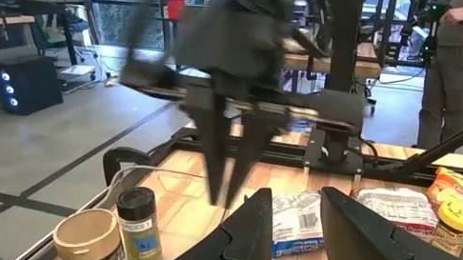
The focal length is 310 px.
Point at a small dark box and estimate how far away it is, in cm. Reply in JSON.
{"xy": [24, 76], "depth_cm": 296.0}
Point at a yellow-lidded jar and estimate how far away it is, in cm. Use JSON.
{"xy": [462, 220], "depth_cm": 37.1}
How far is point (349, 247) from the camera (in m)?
0.079
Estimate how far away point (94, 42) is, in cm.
490.6
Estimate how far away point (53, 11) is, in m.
3.501
